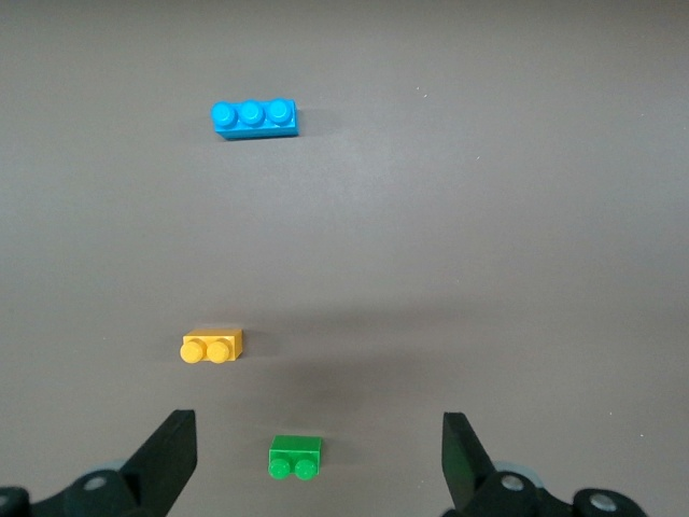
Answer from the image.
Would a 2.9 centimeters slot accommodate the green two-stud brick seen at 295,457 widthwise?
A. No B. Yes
A. No
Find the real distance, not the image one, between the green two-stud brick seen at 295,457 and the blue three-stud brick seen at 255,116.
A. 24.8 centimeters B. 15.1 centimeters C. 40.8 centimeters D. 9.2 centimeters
C. 40.8 centimeters
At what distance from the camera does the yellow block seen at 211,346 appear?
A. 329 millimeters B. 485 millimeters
B. 485 millimeters
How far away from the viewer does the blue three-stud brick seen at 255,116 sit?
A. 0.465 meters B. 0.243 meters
A. 0.465 meters
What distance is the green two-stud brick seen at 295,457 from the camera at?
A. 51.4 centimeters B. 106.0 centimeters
A. 51.4 centimeters
